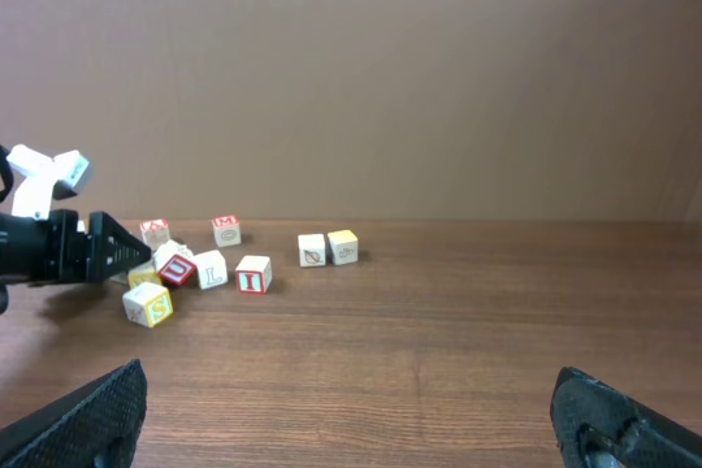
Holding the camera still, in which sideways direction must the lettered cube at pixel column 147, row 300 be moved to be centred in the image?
right
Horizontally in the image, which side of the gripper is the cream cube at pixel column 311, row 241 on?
left
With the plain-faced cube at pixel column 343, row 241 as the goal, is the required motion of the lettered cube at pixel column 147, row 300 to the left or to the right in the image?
right
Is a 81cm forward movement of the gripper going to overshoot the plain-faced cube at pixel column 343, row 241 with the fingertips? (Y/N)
Y
